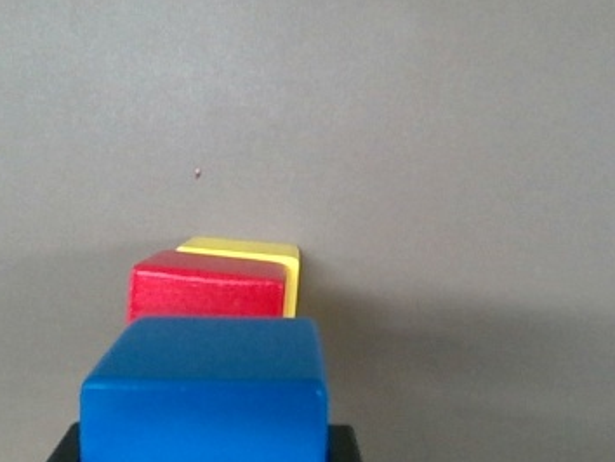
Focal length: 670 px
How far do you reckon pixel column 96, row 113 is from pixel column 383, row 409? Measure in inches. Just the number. 7.4
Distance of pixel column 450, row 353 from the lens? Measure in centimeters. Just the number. 31.2
